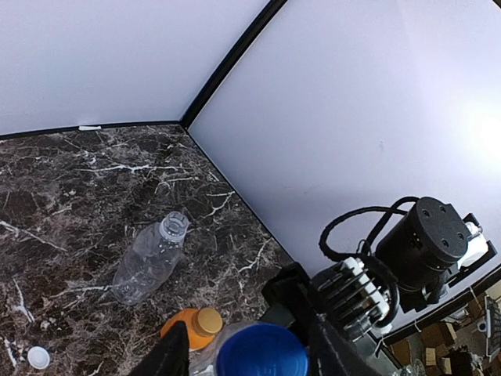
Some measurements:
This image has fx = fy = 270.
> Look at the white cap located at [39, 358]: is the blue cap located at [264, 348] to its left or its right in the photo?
right
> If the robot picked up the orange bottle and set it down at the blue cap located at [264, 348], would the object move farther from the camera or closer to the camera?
closer
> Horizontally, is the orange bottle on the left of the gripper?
yes
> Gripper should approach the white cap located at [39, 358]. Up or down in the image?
down
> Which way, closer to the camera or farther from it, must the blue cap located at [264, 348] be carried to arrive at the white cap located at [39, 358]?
farther
